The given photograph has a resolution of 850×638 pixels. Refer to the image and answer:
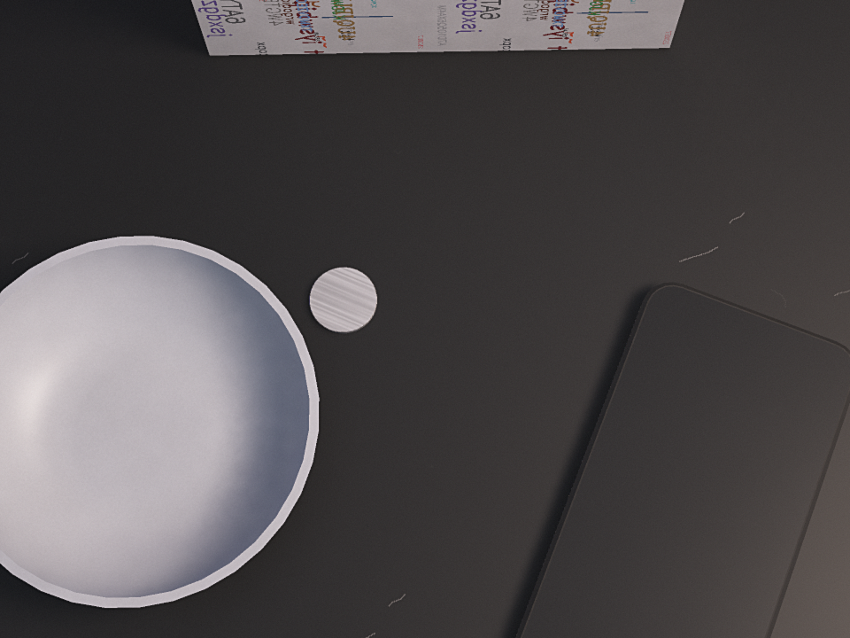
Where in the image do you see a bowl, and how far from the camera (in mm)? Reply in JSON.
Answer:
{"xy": [147, 421], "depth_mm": 529}

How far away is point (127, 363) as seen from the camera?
53.4cm

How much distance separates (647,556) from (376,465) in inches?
3.61

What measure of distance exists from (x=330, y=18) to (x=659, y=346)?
154 millimetres

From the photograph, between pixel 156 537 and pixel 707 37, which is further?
pixel 707 37

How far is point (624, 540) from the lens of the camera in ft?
1.68

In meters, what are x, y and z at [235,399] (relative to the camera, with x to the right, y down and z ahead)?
(-0.062, 0.026, 0.531)

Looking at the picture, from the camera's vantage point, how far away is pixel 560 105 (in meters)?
0.56

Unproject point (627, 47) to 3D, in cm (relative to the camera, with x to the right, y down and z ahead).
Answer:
(7.1, -9.5, 56.5)

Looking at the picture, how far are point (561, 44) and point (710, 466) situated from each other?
0.15 m

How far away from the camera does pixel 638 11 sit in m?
0.54

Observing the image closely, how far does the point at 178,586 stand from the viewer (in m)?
0.49

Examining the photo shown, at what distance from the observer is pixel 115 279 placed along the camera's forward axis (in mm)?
528

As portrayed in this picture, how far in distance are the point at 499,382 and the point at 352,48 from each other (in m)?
0.13

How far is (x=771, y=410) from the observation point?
20.59 inches

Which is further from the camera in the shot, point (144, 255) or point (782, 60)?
point (782, 60)

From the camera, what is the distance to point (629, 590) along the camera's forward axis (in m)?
0.51

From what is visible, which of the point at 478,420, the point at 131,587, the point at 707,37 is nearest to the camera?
the point at 131,587
